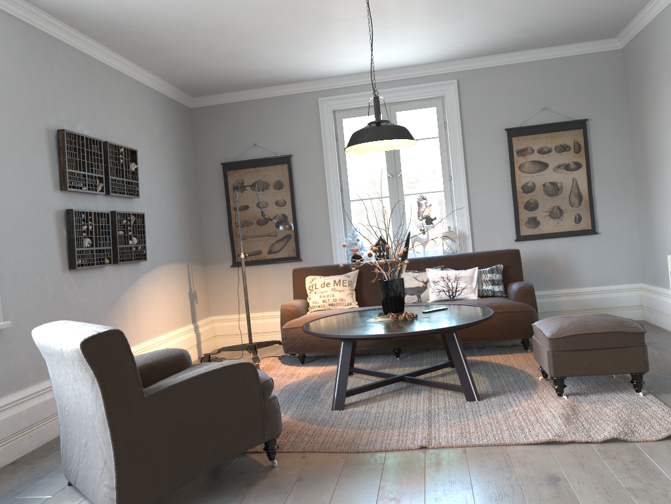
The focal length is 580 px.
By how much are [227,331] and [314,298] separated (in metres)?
1.47

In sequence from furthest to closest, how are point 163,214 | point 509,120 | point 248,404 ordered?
point 509,120 → point 163,214 → point 248,404

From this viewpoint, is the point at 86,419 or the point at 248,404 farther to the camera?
the point at 248,404

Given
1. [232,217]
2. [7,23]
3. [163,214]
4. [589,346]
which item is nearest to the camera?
[589,346]

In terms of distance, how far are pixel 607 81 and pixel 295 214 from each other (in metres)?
3.38

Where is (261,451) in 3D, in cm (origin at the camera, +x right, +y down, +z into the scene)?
(-38, 105, 300)

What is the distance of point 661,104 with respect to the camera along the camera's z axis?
16.0 ft

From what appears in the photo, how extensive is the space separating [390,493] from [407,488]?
0.26ft

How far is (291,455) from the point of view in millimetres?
2926

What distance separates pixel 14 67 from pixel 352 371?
3.05 m

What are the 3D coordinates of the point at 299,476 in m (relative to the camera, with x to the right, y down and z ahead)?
(-0.16, 1.04, 2.65)

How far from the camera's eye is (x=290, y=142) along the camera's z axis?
20.4 ft

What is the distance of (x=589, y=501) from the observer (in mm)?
2156

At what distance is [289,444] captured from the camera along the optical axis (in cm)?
305

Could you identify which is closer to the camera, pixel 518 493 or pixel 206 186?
pixel 518 493

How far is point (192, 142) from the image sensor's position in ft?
20.9

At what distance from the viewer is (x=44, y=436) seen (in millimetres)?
3520

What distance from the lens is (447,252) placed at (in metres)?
5.82

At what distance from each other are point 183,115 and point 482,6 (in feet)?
10.7

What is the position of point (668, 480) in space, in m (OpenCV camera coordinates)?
(1.30, 0.90, 2.26)

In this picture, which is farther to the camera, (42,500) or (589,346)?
(589,346)

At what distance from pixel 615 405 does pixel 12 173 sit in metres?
3.73

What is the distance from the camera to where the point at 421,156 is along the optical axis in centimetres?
604
